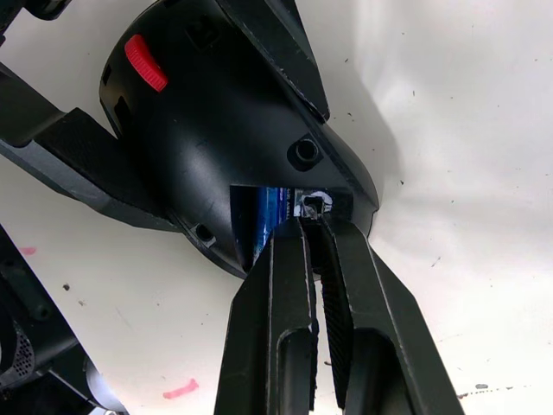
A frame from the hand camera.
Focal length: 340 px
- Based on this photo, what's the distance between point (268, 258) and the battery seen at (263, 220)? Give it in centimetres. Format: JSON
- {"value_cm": 3.2}
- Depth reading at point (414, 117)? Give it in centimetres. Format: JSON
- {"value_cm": 10.9}
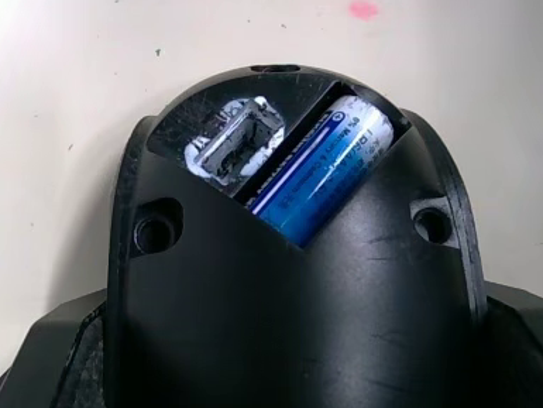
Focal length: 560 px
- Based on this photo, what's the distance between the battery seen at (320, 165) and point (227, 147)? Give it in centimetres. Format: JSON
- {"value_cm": 1.5}
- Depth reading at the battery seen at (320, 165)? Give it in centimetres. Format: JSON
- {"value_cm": 8.6}
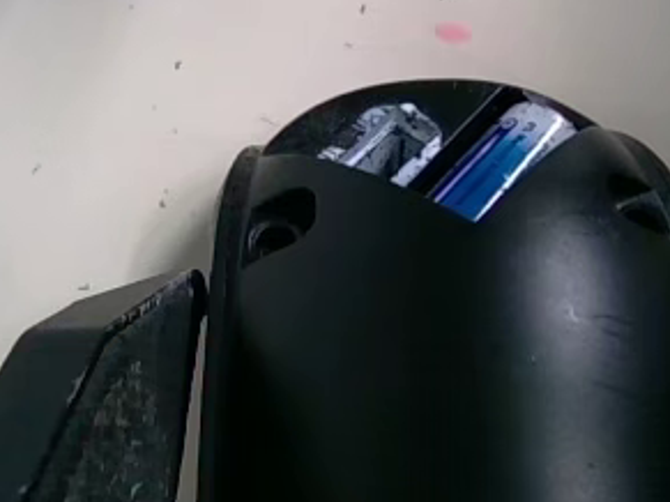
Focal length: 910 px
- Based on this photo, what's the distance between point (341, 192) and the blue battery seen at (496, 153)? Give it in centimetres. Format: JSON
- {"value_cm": 2.1}
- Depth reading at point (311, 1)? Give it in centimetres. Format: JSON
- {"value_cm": 16.3}
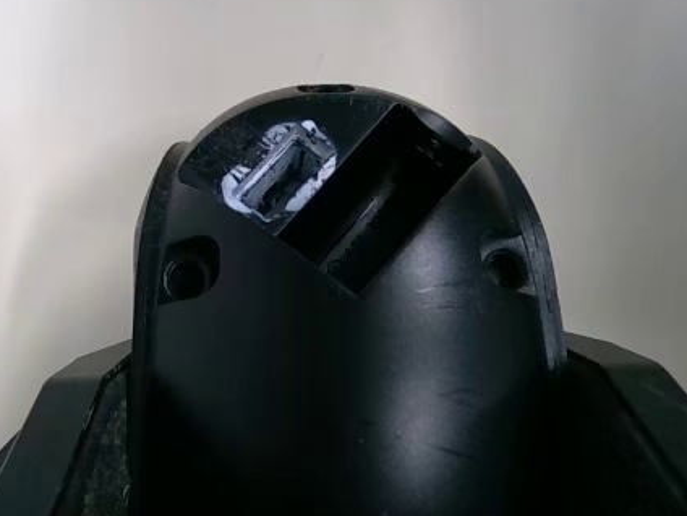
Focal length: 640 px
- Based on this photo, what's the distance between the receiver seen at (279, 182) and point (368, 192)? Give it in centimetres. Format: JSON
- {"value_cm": 1.4}
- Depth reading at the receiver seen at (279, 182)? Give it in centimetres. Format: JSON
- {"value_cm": 8.7}
